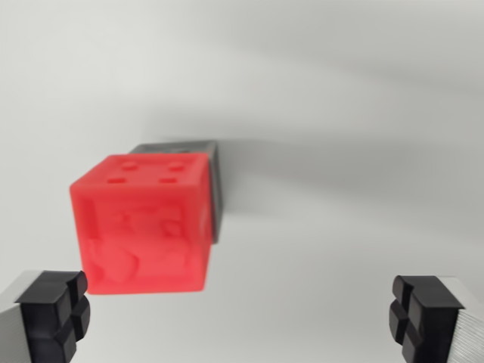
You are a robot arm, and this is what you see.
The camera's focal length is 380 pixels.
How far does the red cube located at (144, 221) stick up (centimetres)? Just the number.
10.6
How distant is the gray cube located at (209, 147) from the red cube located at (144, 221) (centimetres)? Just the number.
9.0
